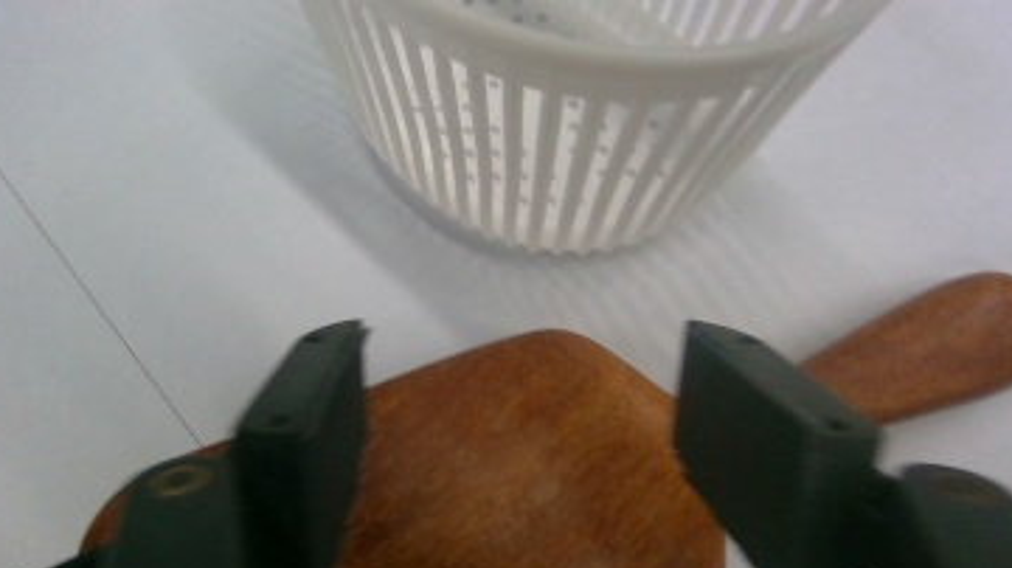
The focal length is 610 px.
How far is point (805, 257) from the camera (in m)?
0.176
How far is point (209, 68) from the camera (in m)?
0.207
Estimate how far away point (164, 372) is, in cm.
18.2
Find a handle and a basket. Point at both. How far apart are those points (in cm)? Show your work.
Handle: at (954, 338), depth ≈ 14.8 cm
Basket: at (586, 113), depth ≈ 10.4 cm
Difference in the image plane ≈ 10.6 cm
Depth difference = 14.8 − 10.4 = 4.4 cm
Straight-line distance = √(difference in the image plane² + depth difference²) = √(10.6² + 4.4²) = 11.5 cm
